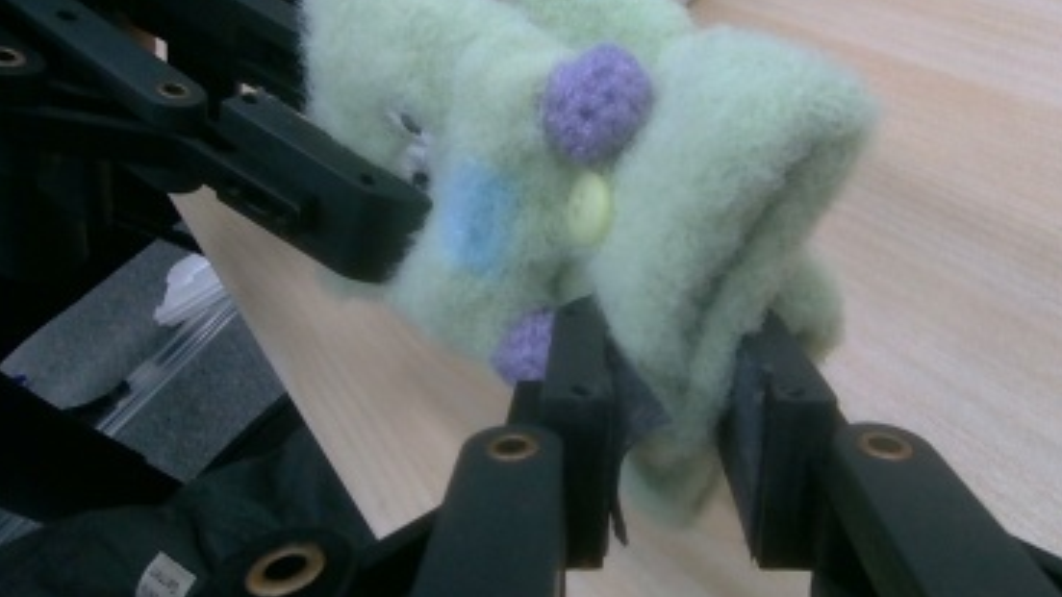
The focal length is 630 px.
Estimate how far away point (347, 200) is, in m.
0.115
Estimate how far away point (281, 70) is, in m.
0.153
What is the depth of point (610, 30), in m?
0.095
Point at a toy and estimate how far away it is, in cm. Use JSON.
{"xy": [639, 139], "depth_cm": 8.8}
